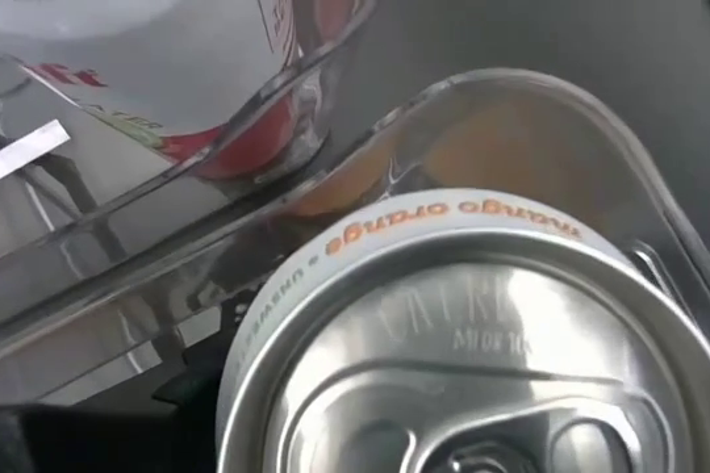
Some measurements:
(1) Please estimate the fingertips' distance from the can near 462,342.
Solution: 0.054 m.
